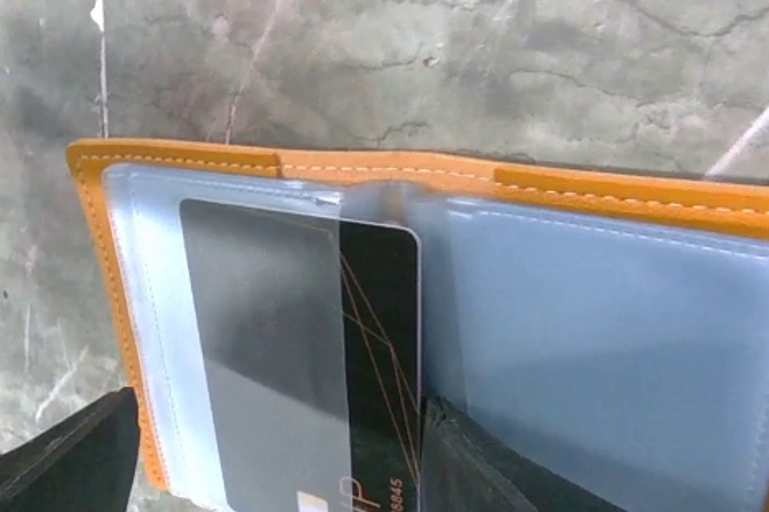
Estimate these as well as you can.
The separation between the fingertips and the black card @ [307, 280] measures 3 centimeters.
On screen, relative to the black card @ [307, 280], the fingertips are lower.
